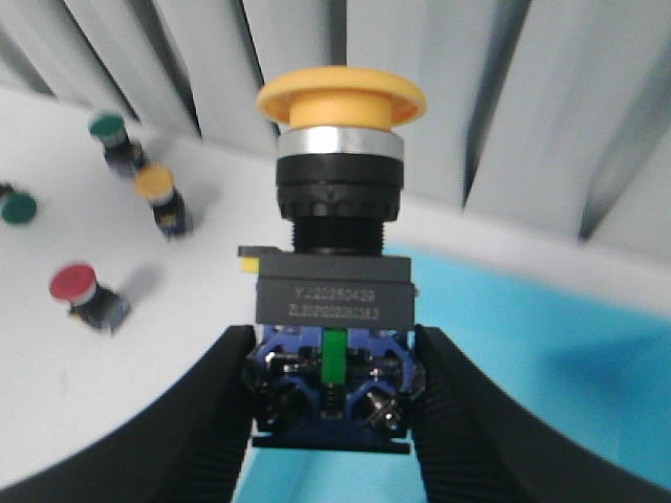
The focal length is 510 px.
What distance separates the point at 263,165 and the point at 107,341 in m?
0.251

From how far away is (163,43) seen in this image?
54.2cm

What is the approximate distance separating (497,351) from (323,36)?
1.000 feet

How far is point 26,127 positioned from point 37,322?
0.295m

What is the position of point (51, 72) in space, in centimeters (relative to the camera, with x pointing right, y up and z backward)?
(-35.2, 20.9, -65.4)

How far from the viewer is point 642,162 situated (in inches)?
16.52

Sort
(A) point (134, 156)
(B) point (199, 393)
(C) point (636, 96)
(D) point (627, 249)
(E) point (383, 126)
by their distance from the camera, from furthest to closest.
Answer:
(A) point (134, 156) → (D) point (627, 249) → (C) point (636, 96) → (E) point (383, 126) → (B) point (199, 393)

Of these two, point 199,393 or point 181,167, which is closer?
point 199,393

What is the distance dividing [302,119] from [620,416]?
1.351 feet

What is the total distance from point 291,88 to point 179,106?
541mm

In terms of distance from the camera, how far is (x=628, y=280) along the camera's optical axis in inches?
18.98

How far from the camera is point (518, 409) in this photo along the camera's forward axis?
8.1 centimetres

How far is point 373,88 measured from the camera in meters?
0.104

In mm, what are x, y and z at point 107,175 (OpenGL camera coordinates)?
(-263, 74, -609)

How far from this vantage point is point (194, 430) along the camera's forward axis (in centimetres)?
7.2

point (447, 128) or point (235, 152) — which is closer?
point (447, 128)

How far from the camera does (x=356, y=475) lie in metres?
0.402

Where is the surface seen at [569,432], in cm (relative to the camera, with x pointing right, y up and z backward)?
(18.7, -15.2, -41.0)

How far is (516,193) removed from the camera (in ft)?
1.619

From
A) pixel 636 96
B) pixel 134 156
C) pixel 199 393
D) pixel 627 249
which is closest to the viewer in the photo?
pixel 199 393

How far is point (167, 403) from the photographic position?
80 mm

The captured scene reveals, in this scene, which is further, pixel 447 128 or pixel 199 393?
pixel 447 128

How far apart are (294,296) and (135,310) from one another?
447 mm
